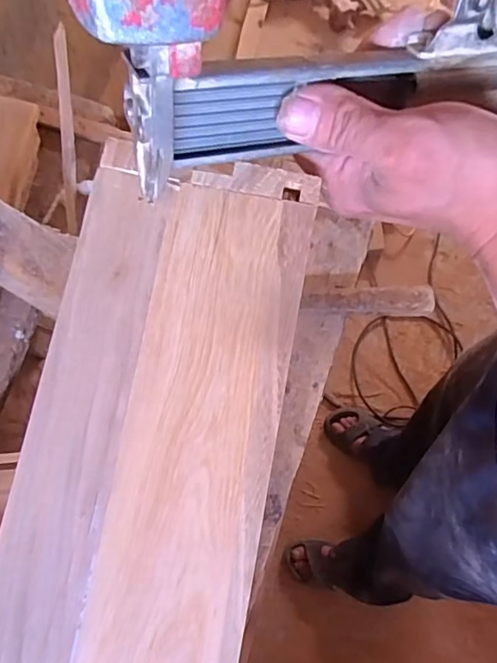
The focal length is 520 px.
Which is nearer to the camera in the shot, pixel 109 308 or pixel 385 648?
pixel 109 308

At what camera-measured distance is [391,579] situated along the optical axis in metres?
0.952

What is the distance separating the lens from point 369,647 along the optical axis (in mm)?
1127

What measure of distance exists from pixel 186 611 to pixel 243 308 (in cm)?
13.8

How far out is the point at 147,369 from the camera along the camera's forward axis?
9.28 inches

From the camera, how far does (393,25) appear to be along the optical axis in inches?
11.17

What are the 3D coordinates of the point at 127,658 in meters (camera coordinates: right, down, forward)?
(-0.050, 0.136, 0.191)

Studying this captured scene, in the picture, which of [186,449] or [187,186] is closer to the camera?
[186,449]

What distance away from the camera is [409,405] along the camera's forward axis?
4.306 ft

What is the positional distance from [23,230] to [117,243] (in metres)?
0.337

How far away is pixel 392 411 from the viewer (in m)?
1.304

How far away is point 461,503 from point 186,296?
0.450m

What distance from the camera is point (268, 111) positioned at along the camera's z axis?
0.880 ft

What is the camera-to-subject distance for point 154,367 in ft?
0.776

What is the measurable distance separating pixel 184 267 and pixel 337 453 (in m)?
1.091

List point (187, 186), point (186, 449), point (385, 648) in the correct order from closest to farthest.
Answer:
point (186, 449)
point (187, 186)
point (385, 648)

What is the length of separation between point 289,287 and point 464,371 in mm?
656

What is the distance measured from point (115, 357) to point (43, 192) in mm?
548

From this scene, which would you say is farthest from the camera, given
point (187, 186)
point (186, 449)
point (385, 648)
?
point (385, 648)

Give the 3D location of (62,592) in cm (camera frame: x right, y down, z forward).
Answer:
(-7.9, 11.1, 19.9)

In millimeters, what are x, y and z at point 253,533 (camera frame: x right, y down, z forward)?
(2, 89, 211)

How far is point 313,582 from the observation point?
1.141 meters
